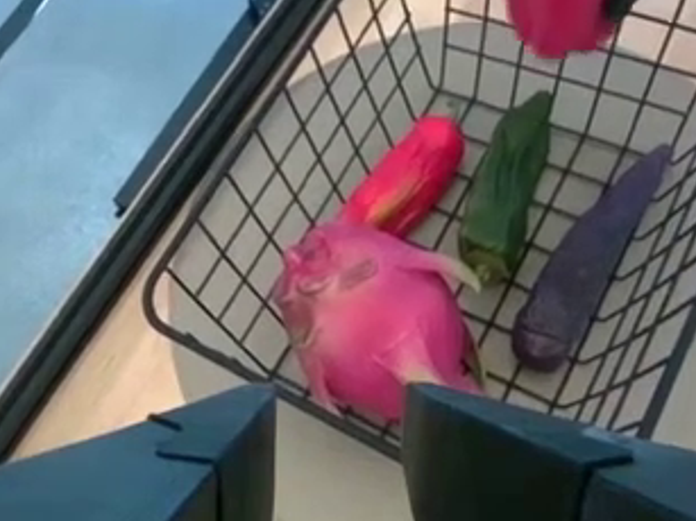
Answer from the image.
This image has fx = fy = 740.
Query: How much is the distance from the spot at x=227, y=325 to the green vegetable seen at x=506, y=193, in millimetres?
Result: 187mm
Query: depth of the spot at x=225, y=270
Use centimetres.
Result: 47.5cm
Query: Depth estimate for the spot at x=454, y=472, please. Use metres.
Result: 0.087m
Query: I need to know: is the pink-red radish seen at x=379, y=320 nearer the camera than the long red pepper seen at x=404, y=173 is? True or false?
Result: true
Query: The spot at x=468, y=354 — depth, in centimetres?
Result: 39.2cm
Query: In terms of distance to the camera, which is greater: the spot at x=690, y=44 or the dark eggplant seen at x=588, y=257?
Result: the spot at x=690, y=44
